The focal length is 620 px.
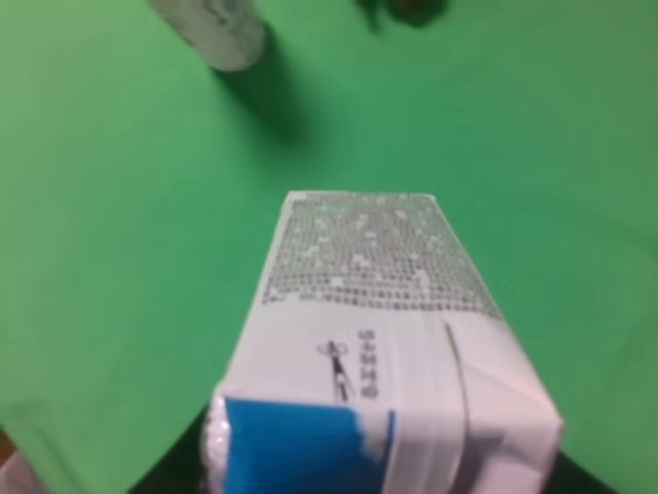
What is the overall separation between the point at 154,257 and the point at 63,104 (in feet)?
0.51

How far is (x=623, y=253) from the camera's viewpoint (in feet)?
1.07

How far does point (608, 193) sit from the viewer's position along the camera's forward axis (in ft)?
1.10

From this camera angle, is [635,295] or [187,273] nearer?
[635,295]

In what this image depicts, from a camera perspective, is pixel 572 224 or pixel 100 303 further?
pixel 100 303

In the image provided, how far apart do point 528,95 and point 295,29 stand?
0.535ft

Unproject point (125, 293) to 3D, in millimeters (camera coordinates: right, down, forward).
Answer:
(-133, 28, 412)

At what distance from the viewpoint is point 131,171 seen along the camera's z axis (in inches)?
17.19

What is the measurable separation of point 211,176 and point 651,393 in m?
0.29

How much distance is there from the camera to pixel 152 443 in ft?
1.23

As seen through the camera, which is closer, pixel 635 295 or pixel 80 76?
pixel 635 295

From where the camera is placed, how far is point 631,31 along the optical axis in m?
0.35

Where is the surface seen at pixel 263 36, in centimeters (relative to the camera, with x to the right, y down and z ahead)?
(-4.3, -14.5, 42.1)

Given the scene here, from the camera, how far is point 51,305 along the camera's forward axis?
427mm

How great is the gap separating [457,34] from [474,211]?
116 mm

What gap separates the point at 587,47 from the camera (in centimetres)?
35.9

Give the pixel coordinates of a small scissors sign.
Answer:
(335, 358)

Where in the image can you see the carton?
(363,309)

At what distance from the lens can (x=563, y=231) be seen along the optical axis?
33.8cm
